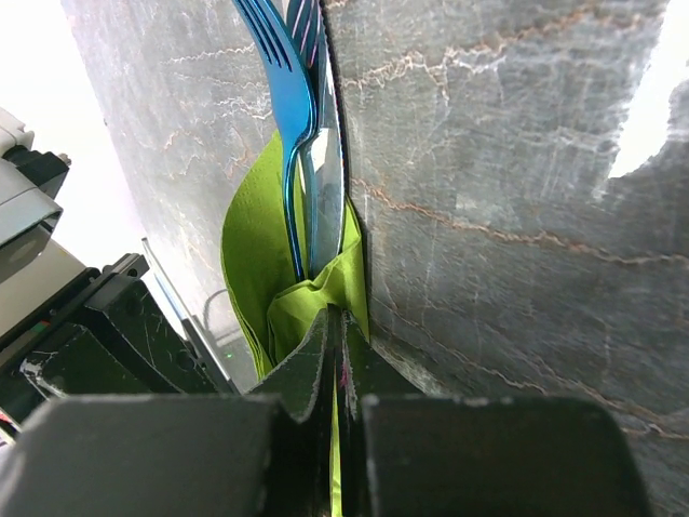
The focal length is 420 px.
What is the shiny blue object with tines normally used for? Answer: Picking up and eating food
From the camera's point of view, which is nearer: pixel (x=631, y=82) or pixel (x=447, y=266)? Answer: It looks like pixel (x=631, y=82) is nearer.
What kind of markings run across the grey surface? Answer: Irregular brown and whitish veins
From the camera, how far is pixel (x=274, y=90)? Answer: That's 12.4 centimetres.
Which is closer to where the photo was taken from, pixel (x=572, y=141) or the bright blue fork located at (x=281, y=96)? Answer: Pixel (x=572, y=141) is closest.
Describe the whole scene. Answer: Shiny cutlery, including a blue fork, is tucked into a folded green napkin on a grey, marble-like surface. Black gripper fingers reach in from the bottom of the view and meet at the napkin. Some black and grey equipment is visible at the left against a bright white background.
